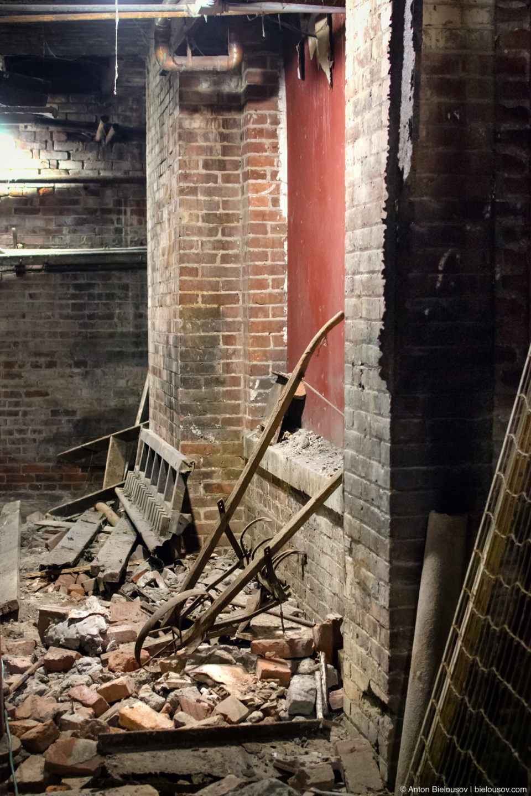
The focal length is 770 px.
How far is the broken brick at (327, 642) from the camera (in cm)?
359.6
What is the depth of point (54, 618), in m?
4.289
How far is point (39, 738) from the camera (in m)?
3.105
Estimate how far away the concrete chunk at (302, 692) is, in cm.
332.1
